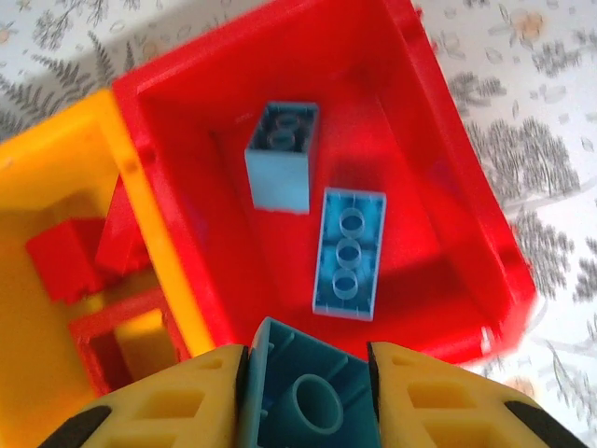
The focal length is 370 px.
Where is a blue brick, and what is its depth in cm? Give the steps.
Location: (353, 215)
Edge pixels: (342, 316), (356, 190)
Size in pixels = sqrt((356 - 342)^2 + (316 - 190)^2) = 127 px
True size: about 6.6 cm
Distance = focal length * true size / size in pixels = 370 * 6.6 / 127 = 19.2 cm
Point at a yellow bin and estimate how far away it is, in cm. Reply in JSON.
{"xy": [61, 168], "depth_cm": 18.2}
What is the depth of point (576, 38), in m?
0.193
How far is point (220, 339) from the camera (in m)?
0.145
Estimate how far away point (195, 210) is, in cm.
15.4
